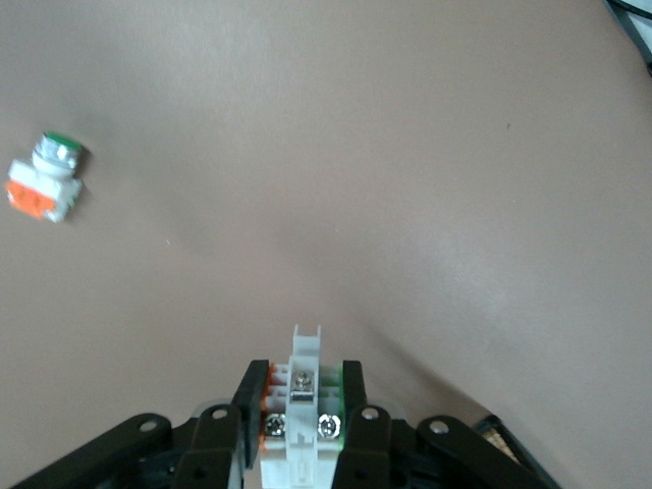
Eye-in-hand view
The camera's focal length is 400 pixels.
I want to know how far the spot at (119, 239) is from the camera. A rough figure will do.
34 cm
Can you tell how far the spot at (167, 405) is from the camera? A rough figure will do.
39 cm
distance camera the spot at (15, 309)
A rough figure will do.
35 cm
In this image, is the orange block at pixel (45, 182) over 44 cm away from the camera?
No
